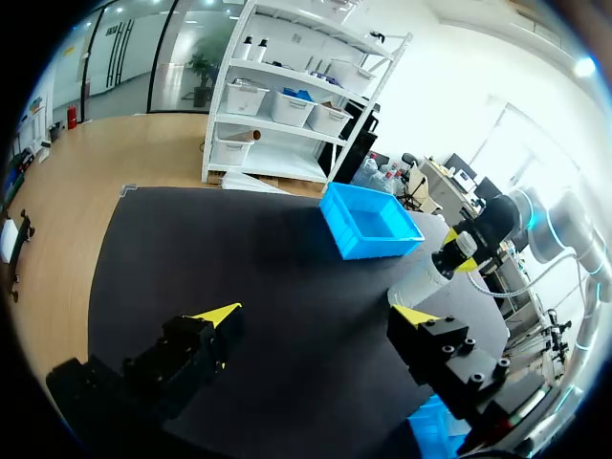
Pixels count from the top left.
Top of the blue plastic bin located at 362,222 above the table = 7.3 cm
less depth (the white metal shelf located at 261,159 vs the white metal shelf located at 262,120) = The white metal shelf located at 262,120
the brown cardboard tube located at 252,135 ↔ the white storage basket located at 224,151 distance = 24.1 cm
